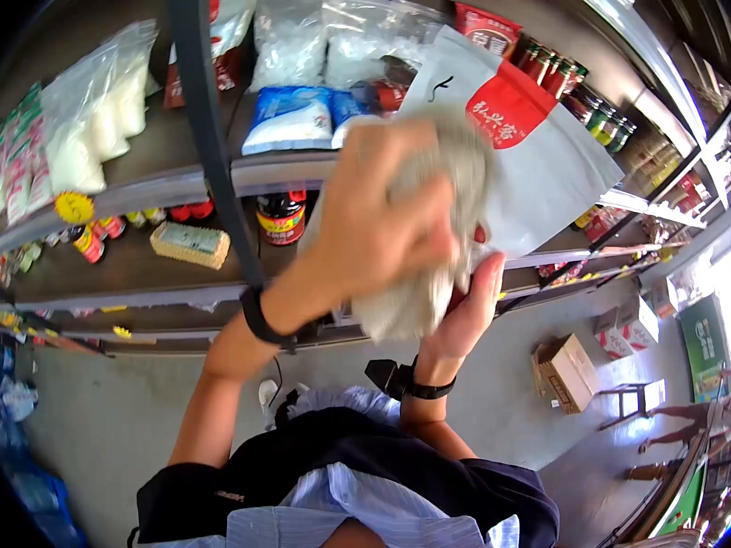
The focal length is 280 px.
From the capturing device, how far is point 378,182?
0.437 feet

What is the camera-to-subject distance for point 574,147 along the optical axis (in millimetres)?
112

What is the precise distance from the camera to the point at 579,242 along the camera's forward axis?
3.042 feet

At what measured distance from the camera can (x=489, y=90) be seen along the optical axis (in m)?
0.133

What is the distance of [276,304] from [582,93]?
2.885ft

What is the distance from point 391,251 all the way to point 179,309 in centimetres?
108.2

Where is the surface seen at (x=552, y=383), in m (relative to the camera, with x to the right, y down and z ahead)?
(1.177, 0.708, 1.401)

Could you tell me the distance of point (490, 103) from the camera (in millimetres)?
135

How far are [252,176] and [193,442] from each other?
1.028 feet

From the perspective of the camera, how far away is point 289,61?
13.75 inches

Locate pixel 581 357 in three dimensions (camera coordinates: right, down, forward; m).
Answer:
(1.433, 0.575, 1.415)

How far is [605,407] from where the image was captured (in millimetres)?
1406

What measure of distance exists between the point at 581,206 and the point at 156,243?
753 mm

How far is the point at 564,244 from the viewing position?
0.940 m

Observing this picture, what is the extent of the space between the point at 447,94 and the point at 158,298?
1.057 meters

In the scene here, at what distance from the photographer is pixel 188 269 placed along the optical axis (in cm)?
71.8

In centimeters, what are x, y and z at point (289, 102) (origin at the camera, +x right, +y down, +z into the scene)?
(-11.5, -24.9, 34.7)
